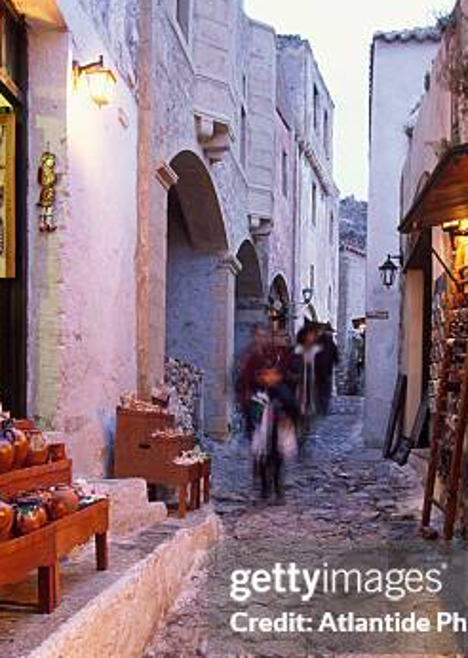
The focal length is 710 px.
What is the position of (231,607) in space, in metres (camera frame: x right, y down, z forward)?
(-0.02, 1.77, 4.33)

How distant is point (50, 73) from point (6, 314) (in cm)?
190

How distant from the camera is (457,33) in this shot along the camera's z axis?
7.03 m

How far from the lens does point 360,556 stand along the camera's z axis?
5316mm

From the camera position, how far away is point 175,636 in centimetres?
383

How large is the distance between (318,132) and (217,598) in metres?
26.3

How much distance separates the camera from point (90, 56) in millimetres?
6429

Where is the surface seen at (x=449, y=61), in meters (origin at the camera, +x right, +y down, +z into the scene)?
(2.20, -2.70, 7.39)

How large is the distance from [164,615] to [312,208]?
2444 cm

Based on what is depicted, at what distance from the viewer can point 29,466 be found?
3286 millimetres

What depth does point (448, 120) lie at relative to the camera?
783 centimetres

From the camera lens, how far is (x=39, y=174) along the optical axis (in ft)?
18.8

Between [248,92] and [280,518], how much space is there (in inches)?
526

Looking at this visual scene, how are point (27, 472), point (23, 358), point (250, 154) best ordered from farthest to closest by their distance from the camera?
point (250, 154) → point (23, 358) → point (27, 472)

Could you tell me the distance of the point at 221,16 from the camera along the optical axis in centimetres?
1153

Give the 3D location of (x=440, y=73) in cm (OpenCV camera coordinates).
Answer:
(241, -295, 844)

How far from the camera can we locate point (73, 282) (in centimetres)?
597

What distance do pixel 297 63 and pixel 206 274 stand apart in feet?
45.2

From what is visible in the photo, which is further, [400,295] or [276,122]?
[276,122]

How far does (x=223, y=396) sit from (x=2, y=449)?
1040 cm

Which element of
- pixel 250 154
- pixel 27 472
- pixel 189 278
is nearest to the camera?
pixel 27 472

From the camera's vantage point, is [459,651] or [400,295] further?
[400,295]
